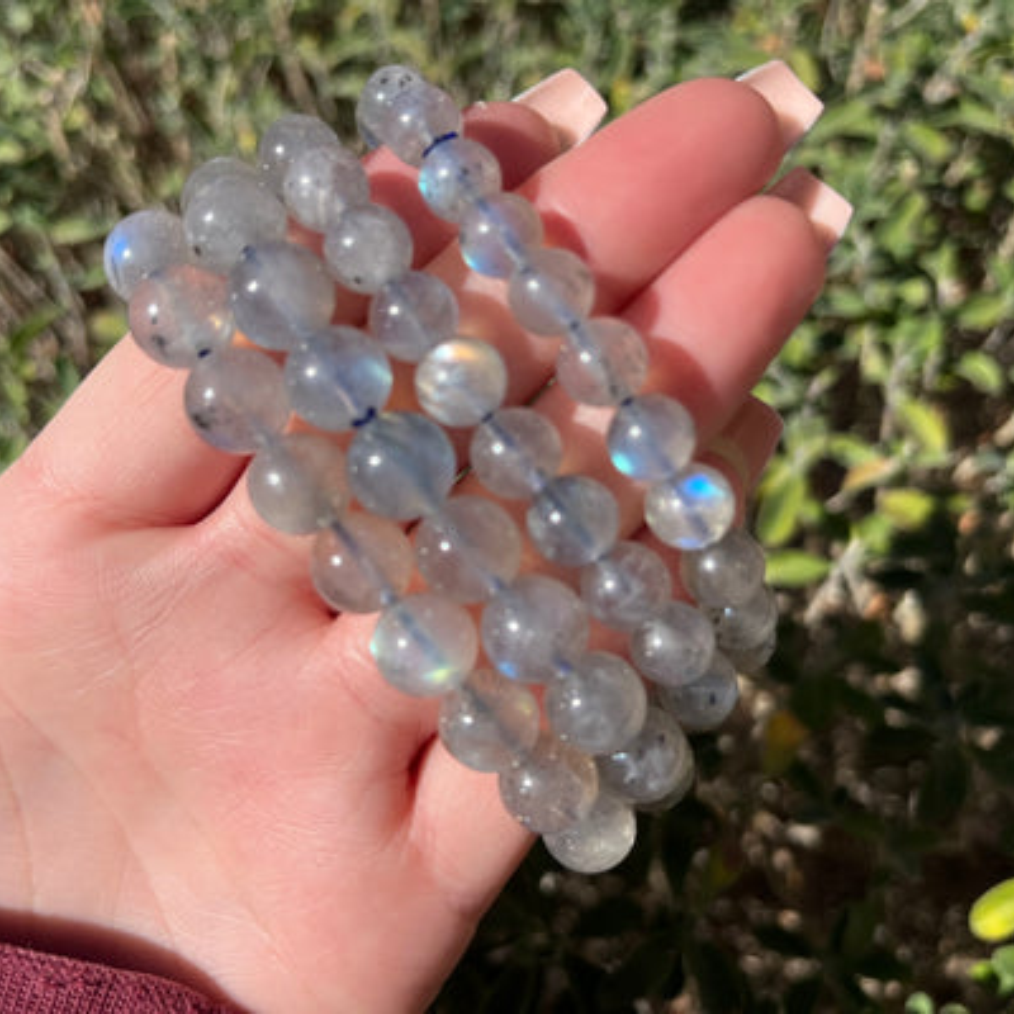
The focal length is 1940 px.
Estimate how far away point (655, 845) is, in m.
0.227
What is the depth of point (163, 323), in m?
0.183
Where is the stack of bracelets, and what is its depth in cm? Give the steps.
Position in the image: (411, 462)
Edge pixels: (229, 158), (685, 789)
Size in pixels = sqrt((685 - 229)^2 + (789 - 158)^2) = 779 px
Physical size: about 7.4 cm
Depth = focal length * physical size / size in pixels = 1940 * 7.4 / 779 = 18.4 cm
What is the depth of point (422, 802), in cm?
19.6
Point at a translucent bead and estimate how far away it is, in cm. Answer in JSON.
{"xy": [401, 465], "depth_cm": 17.9}
